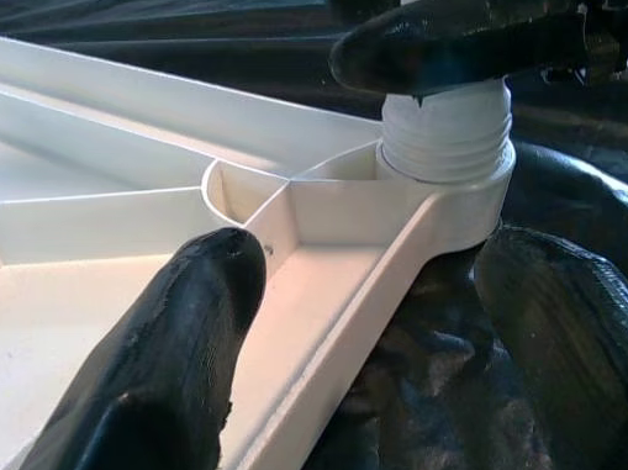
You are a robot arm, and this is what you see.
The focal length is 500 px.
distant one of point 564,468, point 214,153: point 214,153
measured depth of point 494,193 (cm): 17.7
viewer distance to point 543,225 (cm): 20.4
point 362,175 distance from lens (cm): 18.8
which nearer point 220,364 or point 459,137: point 220,364
